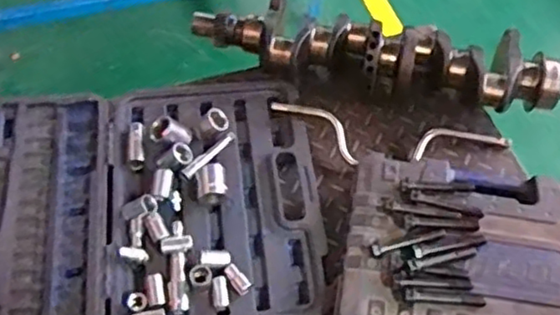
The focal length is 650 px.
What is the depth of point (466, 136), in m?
1.014
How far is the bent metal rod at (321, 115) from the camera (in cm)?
99.7
